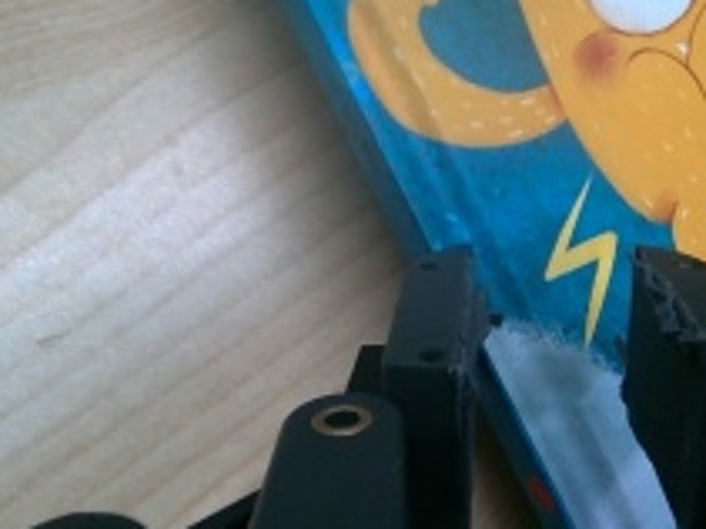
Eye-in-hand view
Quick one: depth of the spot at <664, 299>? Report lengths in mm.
87 mm.
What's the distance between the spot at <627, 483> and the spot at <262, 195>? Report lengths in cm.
8 cm.
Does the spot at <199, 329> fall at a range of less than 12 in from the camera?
Yes.
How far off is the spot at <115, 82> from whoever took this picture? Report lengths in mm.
133 mm.
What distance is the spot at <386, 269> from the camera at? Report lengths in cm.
14 cm.
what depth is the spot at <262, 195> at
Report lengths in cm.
13 cm.
